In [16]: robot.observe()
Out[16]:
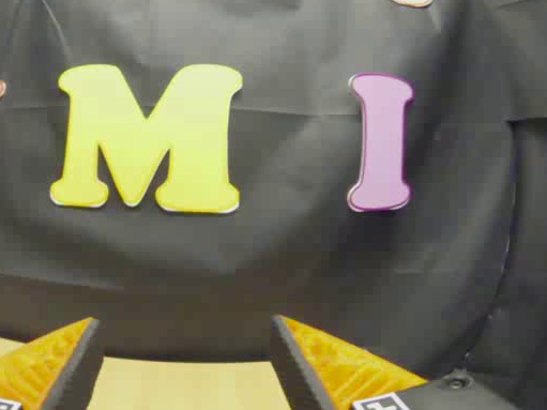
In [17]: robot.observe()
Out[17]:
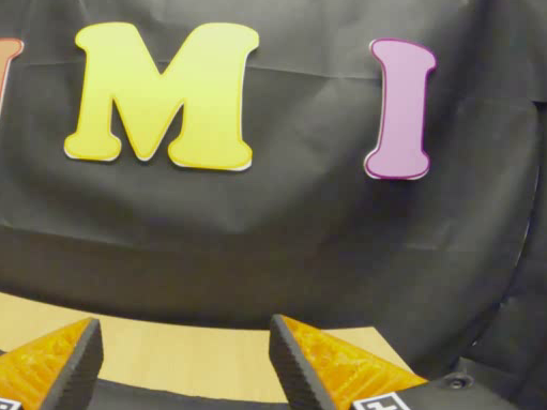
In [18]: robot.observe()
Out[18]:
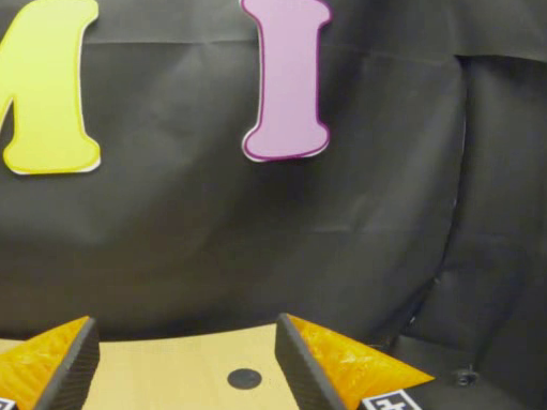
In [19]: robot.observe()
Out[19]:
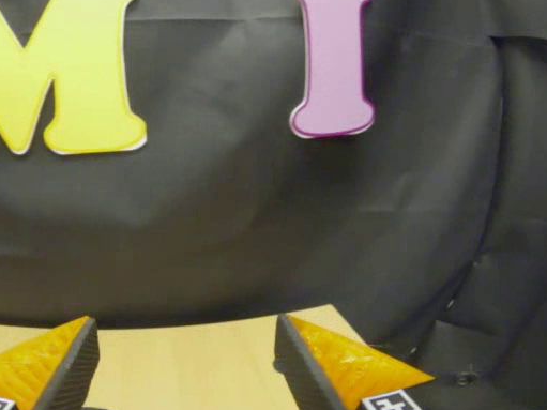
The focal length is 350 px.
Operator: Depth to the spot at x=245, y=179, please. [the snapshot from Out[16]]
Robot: The spot at x=245, y=179 sits 62.0 centimeters from the camera.
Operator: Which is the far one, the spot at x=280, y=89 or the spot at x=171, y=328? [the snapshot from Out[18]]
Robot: Comparing the spot at x=171, y=328 and the spot at x=280, y=89, the more distant object is the spot at x=171, y=328.
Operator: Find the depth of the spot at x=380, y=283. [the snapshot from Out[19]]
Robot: The distance from the camera to the spot at x=380, y=283 is 70.5 centimeters.
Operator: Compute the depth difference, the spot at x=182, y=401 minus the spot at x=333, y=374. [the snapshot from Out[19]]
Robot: Relative to the camera, the spot at x=182, y=401 is deeper than the spot at x=333, y=374 by 29.6 centimeters.
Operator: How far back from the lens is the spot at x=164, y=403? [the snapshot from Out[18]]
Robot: In camera coordinates, the spot at x=164, y=403 has a depth of 41.3 centimeters.
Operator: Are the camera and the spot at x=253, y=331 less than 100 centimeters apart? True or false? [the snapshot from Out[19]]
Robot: true
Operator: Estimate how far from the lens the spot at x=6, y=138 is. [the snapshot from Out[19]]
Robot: The spot at x=6, y=138 appears at a camera distance of 37.5 centimeters.
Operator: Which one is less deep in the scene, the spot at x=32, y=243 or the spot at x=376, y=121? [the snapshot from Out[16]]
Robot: Of the spot at x=32, y=243 and the spot at x=376, y=121, the lower depth value goes to the spot at x=32, y=243.
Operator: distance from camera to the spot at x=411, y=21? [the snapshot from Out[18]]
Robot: The distance from the camera to the spot at x=411, y=21 comes out to 60.4 centimeters.
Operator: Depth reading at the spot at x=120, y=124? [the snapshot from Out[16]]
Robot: In camera coordinates, the spot at x=120, y=124 has a depth of 55.8 centimeters.
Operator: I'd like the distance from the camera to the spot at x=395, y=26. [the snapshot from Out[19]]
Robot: The camera depth at the spot at x=395, y=26 is 52.6 centimeters.
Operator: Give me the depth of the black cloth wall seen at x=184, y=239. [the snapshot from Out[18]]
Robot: The camera is separated from the black cloth wall seen at x=184, y=239 by 53.2 centimeters.
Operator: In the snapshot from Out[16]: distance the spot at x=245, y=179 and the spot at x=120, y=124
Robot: A string stretched from the spot at x=245, y=179 to the spot at x=120, y=124 would measure 25.6 centimeters.
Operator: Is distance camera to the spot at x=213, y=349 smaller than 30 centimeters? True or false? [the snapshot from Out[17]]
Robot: false
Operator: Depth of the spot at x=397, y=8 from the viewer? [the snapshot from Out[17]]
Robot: From where the picture was taken, the spot at x=397, y=8 is about 62.3 centimeters away.
